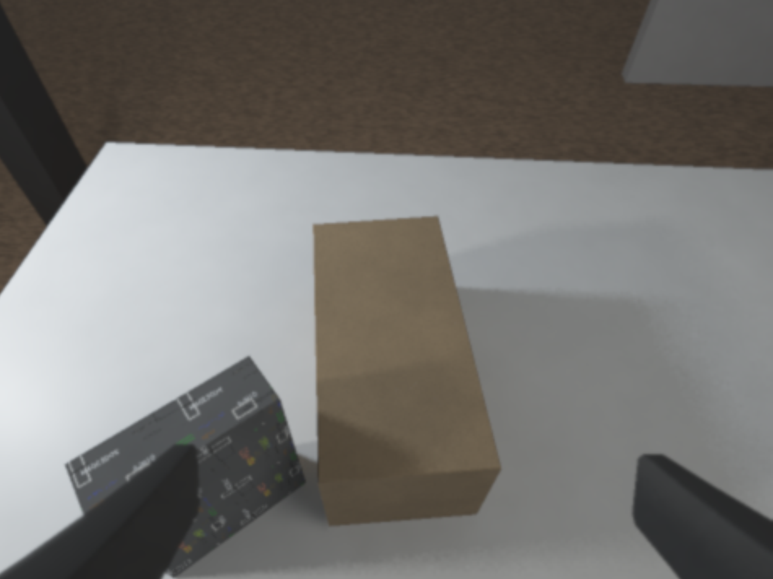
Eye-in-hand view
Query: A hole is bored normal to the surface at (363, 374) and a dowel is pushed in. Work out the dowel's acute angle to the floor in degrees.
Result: 90
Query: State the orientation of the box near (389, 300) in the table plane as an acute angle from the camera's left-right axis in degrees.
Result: 84
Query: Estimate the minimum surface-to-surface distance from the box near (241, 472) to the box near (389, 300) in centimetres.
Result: 1.6
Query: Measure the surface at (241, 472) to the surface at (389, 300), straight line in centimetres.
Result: 15.7
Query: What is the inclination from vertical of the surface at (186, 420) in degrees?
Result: 90
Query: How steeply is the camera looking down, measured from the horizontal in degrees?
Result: 51
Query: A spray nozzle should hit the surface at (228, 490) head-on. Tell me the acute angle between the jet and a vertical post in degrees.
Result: 90
